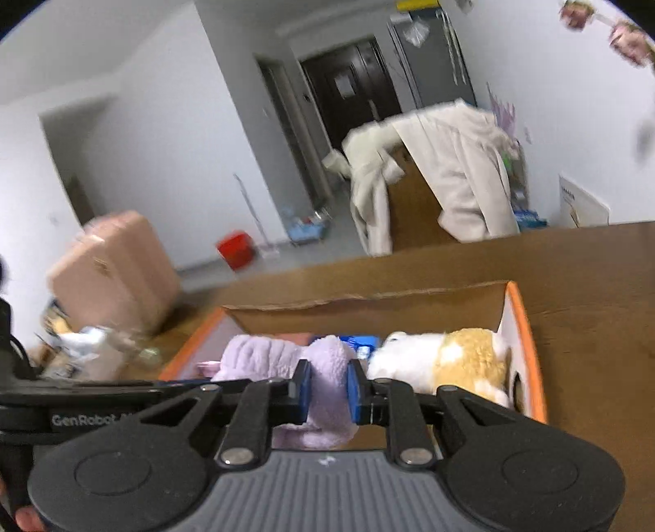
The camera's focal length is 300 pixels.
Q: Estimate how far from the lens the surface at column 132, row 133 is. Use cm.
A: 242.7 centimeters.
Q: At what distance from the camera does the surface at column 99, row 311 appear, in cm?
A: 49.4 centimeters.
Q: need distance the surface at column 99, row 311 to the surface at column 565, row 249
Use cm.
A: 83.0 centimeters.
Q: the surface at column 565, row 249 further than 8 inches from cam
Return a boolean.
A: True
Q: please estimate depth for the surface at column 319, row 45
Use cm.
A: 329.5 centimeters.
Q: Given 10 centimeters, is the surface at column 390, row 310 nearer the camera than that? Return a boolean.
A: False
